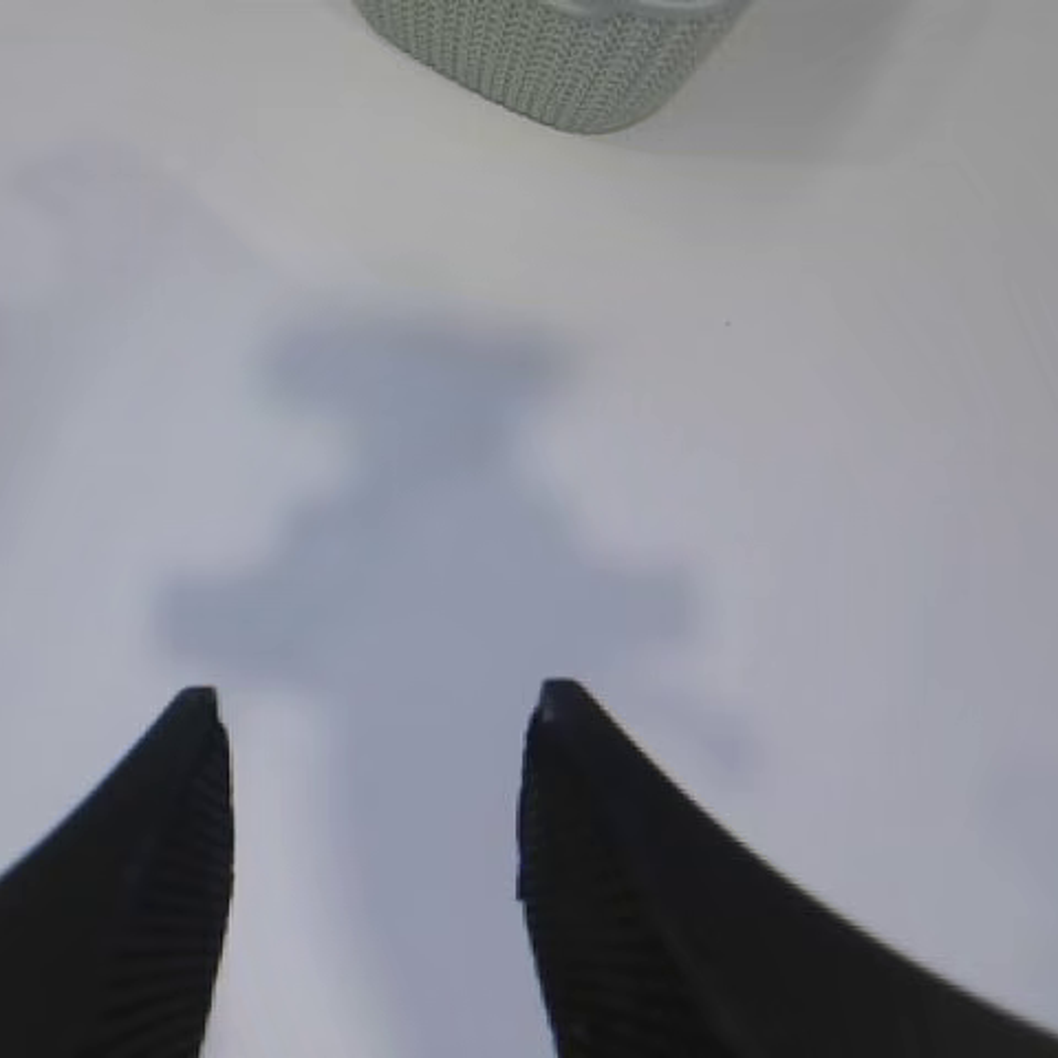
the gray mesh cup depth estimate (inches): 13.5
